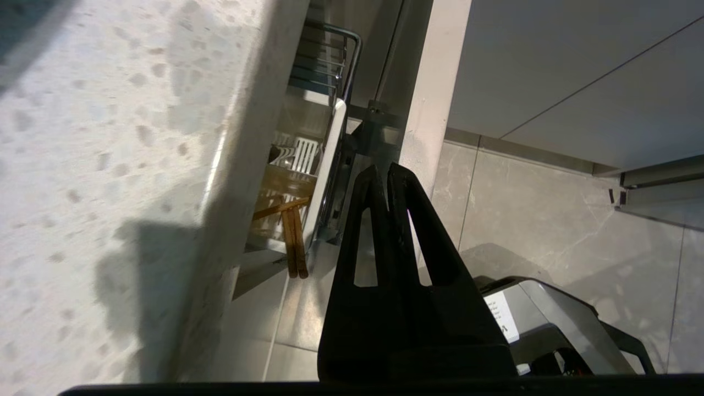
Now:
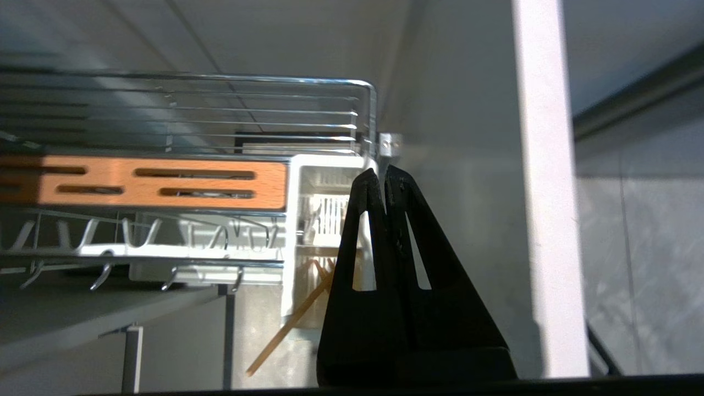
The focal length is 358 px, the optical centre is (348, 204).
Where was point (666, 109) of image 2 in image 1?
out of view
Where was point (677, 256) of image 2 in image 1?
out of view
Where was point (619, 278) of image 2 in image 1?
[661, 318]
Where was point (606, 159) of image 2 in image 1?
[685, 207]
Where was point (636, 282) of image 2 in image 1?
[676, 327]
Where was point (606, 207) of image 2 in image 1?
[664, 251]
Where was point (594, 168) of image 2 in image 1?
[666, 213]
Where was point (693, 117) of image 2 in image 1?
out of view
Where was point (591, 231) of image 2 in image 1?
[645, 270]
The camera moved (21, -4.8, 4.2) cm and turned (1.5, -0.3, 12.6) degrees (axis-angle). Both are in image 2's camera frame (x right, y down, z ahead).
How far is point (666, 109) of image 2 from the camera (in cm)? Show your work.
In image 1: out of view, so can't triangulate
Depth ≈ 55.5 cm
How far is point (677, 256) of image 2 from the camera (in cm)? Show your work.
In image 1: out of view, so can't triangulate
Depth ≈ 90.1 cm
